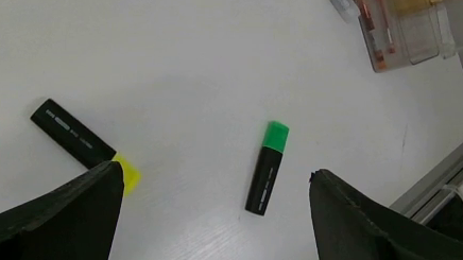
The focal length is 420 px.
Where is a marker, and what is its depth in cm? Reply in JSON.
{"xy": [276, 134], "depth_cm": 47.0}
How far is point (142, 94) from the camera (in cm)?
40.0
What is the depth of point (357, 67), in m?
0.583
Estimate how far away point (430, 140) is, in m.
0.667
